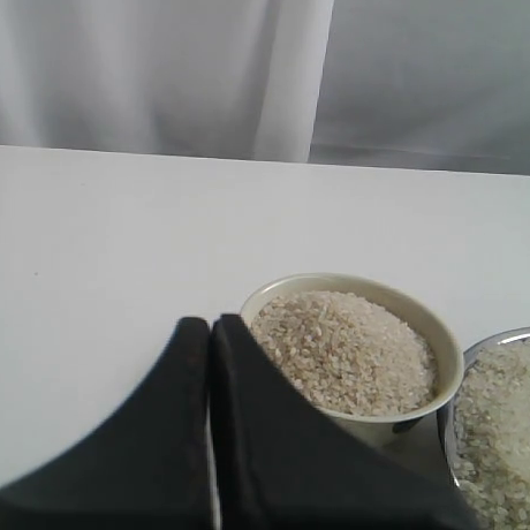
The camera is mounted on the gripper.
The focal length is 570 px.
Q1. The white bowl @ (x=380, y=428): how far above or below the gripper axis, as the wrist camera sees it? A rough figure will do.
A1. down 115 millimeters

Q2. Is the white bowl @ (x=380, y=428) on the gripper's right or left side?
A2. right

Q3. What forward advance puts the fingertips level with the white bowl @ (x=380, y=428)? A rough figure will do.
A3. approx. 123 millimeters

